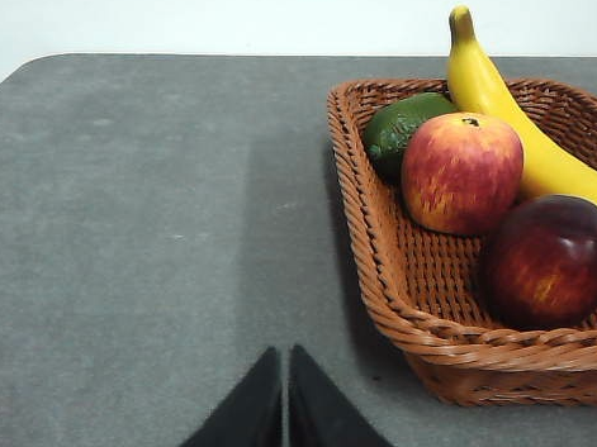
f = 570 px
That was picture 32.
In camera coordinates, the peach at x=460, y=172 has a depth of 0.323 m.
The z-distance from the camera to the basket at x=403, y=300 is 0.229 m.
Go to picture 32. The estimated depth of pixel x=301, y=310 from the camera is 0.310 m.
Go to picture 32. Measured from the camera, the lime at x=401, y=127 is 0.384 m away.
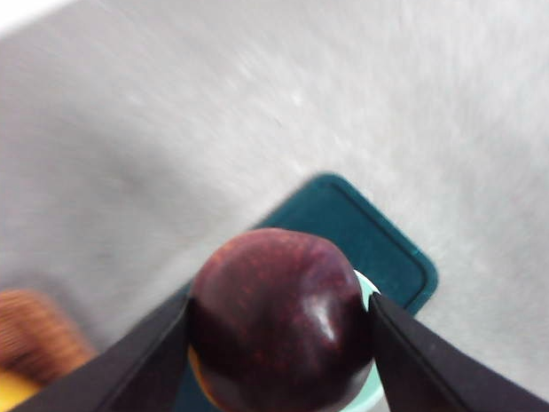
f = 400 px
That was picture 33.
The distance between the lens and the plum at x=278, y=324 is 0.102 m.
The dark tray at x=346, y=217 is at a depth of 0.414 m.
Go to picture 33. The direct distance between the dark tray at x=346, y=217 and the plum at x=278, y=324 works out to 0.321 m.
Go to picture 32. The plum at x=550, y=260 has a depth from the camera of 0.261 m.
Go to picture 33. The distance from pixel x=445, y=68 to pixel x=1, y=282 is 0.538 m.
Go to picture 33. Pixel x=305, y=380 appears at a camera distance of 0.099 m.
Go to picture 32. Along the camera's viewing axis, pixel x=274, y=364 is 0.110 m out.
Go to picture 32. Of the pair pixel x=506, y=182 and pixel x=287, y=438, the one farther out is pixel x=506, y=182.
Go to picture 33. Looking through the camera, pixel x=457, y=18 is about 0.548 m away.
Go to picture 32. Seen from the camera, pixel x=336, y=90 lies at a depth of 0.427 m.
